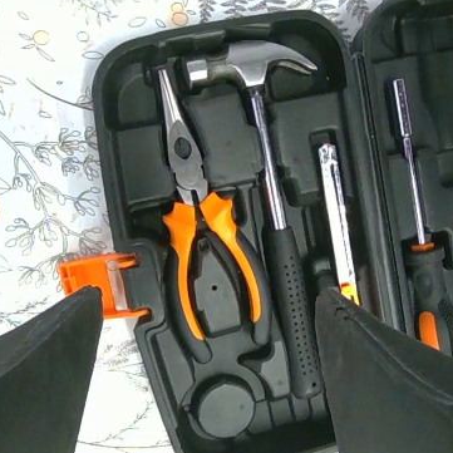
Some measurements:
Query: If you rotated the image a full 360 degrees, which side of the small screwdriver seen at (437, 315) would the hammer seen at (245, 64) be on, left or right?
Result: left
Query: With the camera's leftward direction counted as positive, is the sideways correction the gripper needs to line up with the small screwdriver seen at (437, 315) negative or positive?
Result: negative
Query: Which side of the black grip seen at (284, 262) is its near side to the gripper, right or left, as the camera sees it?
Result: left
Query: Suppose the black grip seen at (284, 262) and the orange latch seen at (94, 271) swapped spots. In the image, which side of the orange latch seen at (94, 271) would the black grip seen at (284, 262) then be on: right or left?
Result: left
